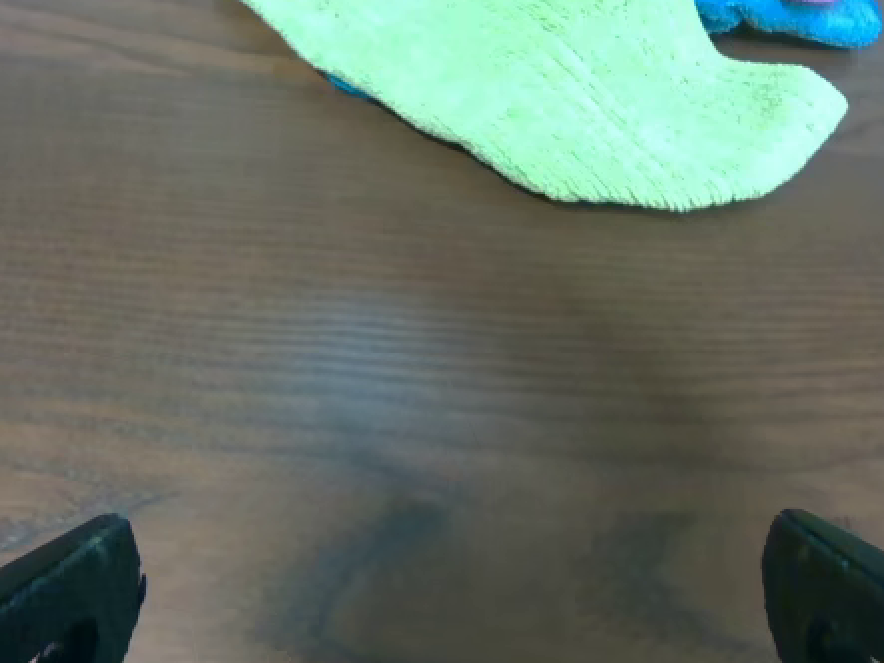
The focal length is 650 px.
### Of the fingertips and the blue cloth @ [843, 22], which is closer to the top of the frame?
the blue cloth @ [843, 22]

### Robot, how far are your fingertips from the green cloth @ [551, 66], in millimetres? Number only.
219

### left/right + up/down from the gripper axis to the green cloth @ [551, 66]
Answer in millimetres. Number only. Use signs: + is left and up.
(-43, 58)

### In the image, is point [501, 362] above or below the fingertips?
above

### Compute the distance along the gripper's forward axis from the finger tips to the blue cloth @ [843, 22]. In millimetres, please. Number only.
314

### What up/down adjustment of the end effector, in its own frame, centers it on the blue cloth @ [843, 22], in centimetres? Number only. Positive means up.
7.7

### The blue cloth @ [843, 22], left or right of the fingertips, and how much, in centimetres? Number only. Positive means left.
-21.5

